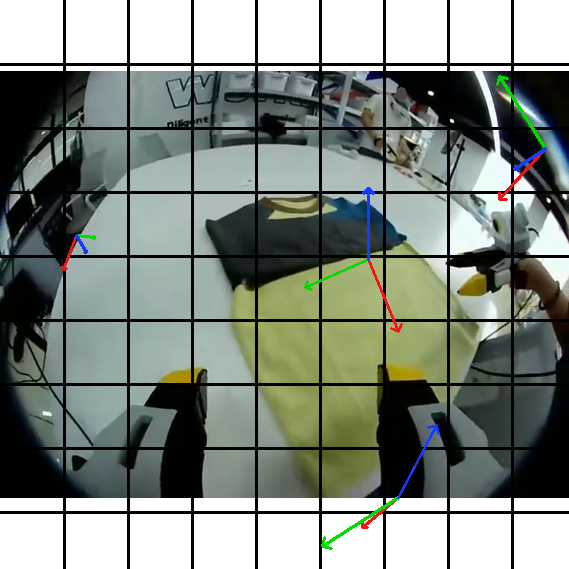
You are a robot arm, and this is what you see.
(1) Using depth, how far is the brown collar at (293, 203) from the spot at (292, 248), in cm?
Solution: 14.7 cm.
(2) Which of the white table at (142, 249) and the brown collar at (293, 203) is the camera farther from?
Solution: The brown collar.
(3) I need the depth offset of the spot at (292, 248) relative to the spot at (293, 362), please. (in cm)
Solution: 9.3 cm.
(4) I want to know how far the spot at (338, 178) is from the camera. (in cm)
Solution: 53.0 cm.
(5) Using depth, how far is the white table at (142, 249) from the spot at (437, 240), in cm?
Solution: 67.0 cm.
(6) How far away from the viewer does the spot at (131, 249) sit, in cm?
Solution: 22.7 cm.
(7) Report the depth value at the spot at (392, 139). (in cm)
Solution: 102.5 cm.
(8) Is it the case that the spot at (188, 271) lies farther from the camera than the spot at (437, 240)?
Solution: No.
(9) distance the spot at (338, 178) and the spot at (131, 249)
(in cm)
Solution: 59.4 cm.
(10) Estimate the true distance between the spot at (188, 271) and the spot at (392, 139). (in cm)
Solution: 172.7 cm.
